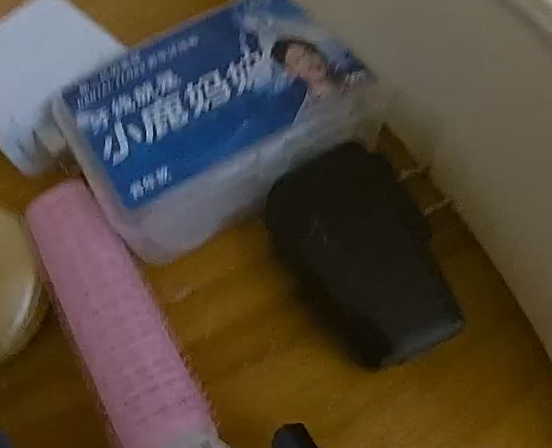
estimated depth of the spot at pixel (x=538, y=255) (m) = 0.12
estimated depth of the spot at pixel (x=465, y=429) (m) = 0.13
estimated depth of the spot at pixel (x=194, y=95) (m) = 0.13
